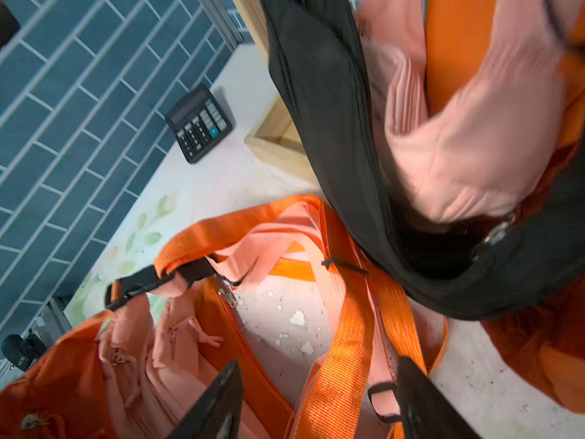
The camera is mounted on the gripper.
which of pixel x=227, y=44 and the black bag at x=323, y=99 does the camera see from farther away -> pixel x=227, y=44
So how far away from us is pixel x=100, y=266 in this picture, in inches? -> 21.6 inches
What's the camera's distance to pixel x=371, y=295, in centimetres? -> 20.8 centimetres
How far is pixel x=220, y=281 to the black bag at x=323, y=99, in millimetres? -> 282 millimetres
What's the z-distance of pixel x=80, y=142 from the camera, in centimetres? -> 53.3 centimetres
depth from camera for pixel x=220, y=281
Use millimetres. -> 376 millimetres
